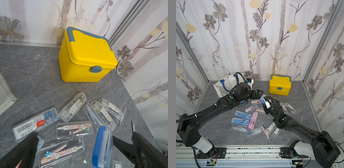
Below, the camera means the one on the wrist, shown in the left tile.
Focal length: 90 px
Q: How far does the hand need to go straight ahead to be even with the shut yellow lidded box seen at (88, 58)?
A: About 249 millimetres, forward only.
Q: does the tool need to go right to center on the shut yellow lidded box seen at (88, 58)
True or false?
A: True
